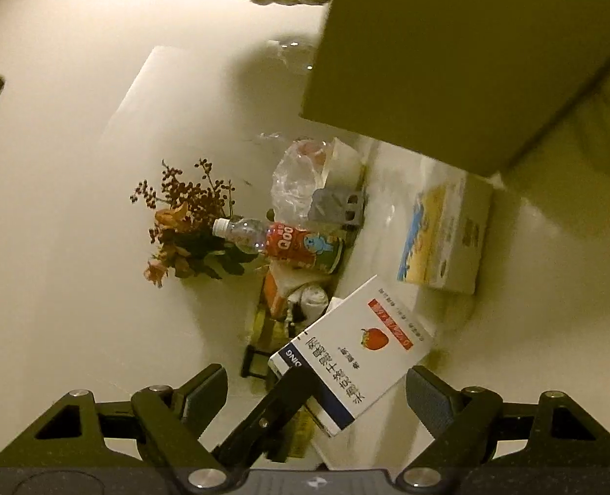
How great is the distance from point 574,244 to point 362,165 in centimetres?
47.1

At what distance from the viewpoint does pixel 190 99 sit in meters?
0.88

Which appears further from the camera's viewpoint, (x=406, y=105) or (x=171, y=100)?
(x=171, y=100)

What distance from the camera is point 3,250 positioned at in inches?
28.85

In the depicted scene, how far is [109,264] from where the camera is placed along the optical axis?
0.76 meters

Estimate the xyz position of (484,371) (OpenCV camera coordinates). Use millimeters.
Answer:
(86, 58, 153)

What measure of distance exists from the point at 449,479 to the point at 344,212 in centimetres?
47.4

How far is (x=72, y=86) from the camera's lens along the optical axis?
85.9 cm

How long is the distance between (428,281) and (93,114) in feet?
3.28

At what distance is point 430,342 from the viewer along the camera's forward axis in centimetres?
20.4

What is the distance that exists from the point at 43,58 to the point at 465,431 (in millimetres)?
1410

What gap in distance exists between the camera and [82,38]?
0.91 metres

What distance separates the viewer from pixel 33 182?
2.565 ft

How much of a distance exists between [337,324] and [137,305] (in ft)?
2.23

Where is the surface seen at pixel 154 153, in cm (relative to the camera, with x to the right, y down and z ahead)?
(-37.2, -24.0, 83.7)

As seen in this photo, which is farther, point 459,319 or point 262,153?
point 262,153

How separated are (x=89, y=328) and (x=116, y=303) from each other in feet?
0.30

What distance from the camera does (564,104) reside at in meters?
0.12

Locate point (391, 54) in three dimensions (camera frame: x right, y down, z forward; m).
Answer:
(0.034, -0.079, 0.130)

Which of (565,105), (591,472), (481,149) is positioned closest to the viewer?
(591,472)

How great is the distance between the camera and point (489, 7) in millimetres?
97

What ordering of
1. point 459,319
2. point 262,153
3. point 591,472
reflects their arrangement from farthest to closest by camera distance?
point 262,153
point 459,319
point 591,472
